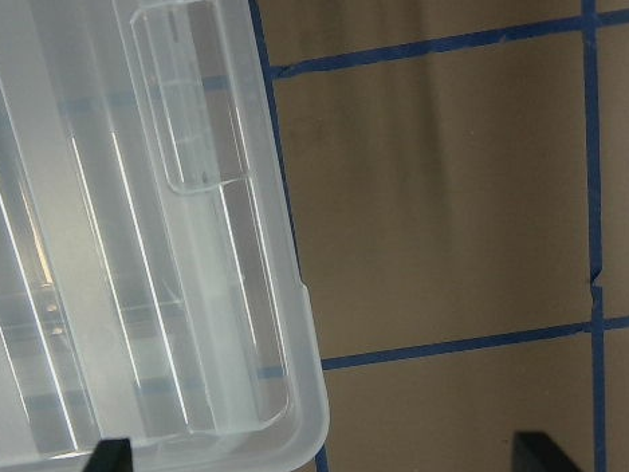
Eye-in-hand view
range to pixel (x=334, y=177) (centimetres):
48
range to pixel (x=543, y=354) (centimetres):
53
range to pixel (x=628, y=251) (centimetres):
51
range to pixel (x=519, y=162) (centimetres):
48
